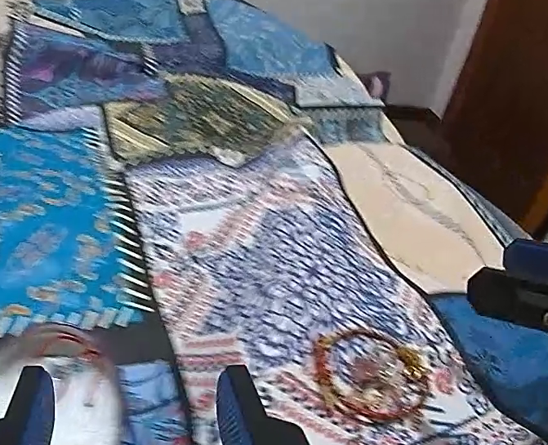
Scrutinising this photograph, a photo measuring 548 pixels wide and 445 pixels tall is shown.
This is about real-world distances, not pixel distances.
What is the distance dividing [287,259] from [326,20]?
1721 mm

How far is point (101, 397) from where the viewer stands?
0.206 meters

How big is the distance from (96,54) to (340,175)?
0.430m

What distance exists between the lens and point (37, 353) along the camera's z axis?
21.5cm

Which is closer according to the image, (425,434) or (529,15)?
(425,434)

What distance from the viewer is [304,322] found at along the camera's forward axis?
0.255 metres

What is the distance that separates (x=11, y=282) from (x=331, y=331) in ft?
0.612

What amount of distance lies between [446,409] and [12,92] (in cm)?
56.1

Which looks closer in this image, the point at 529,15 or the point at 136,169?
the point at 136,169

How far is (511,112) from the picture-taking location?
1.904m

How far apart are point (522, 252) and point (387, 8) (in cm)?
193.1

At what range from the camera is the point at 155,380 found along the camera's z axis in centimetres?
24.9

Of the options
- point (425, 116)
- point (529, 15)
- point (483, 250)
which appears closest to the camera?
point (483, 250)

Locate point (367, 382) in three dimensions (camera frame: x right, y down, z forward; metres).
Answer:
(0.050, 0.078, 0.243)

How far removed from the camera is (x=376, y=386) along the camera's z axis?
0.799 ft

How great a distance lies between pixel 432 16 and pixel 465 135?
1.776ft

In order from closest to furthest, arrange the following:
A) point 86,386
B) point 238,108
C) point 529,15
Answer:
point 86,386 < point 238,108 < point 529,15

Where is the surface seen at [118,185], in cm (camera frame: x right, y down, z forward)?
(-11.2, -2.8, 35.3)

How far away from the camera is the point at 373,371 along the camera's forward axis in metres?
0.248

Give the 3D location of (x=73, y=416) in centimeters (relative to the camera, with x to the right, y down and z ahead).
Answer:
(-8.6, 8.7, 19.7)

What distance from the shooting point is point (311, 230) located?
31.4 cm

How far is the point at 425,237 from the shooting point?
395 mm
